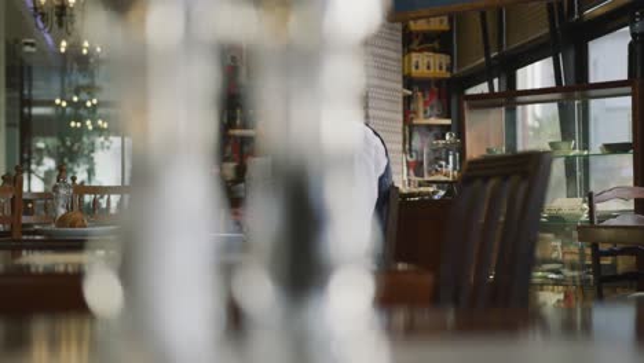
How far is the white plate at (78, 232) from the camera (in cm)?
407.3
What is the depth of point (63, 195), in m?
5.111
